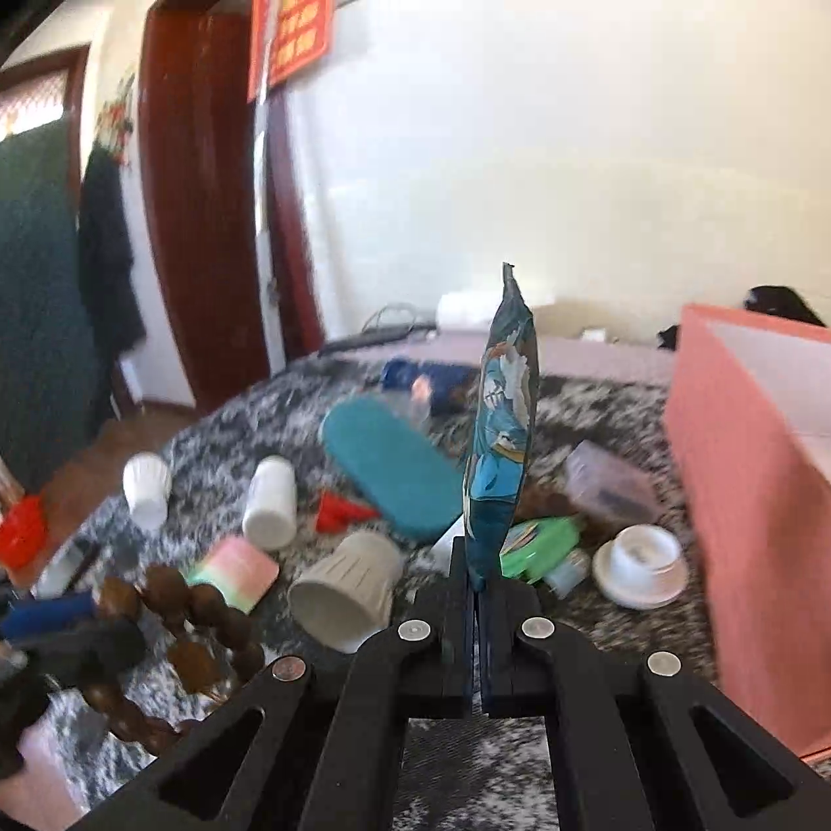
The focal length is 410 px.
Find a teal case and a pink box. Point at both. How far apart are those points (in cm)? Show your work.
Teal case: at (391, 468), depth ≈ 31.2 cm
Pink box: at (760, 527), depth ≈ 16.7 cm
Gap in the image plane ≈ 21.3 cm
Depth gap = 31.2 − 16.7 = 14.5 cm
Total distance = √(gap in the image plane² + depth gap²) = √(21.3² + 14.5²) = 25.8 cm
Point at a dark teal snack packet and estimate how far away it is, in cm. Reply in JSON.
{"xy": [503, 422], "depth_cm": 8.9}
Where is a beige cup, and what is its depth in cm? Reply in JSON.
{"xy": [345, 593], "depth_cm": 19.3}
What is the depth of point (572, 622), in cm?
22.0
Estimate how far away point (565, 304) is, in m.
0.671
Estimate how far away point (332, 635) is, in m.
0.209
